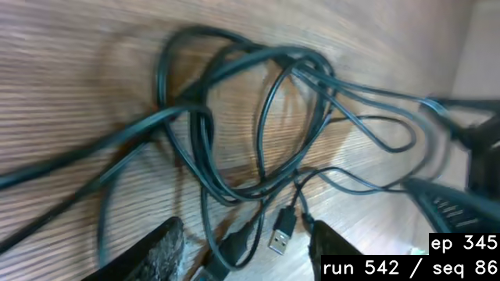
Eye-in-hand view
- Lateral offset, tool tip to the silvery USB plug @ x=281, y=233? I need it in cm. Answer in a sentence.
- Laterally, the silvery USB plug @ x=281, y=233 lies away from the gripper tips by 2.4 centimeters right.
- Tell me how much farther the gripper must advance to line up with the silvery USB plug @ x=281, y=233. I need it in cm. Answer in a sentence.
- The silvery USB plug @ x=281, y=233 lies ahead of the gripper tips, along the gripper axis, by 6.6 centimeters.
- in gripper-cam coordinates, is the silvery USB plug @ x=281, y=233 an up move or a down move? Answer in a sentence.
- Going by the hand-eye camera, the hand must shift toward the silvery USB plug @ x=281, y=233 down.
